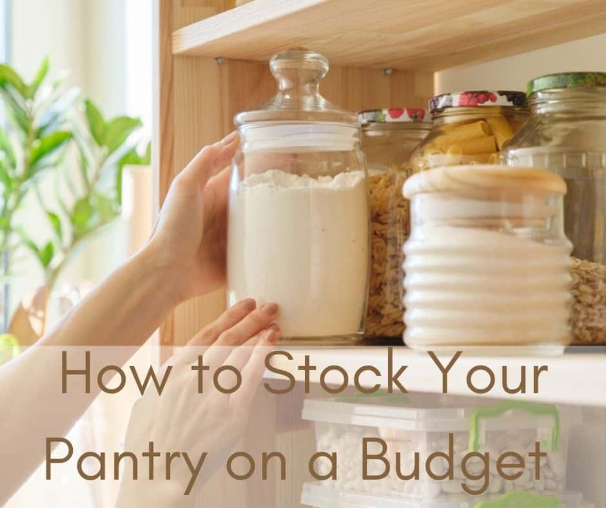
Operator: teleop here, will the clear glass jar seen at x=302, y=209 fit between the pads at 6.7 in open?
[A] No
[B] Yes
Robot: [B]
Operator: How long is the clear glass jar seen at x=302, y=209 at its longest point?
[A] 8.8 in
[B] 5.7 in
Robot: [A]
